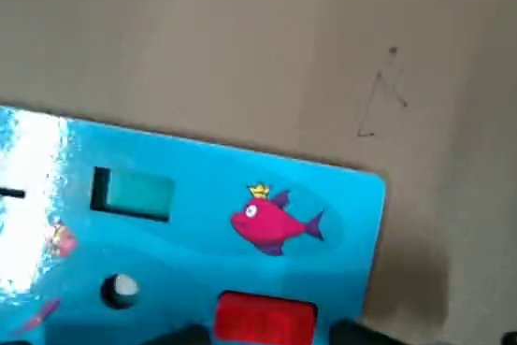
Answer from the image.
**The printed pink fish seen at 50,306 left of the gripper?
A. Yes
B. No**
A

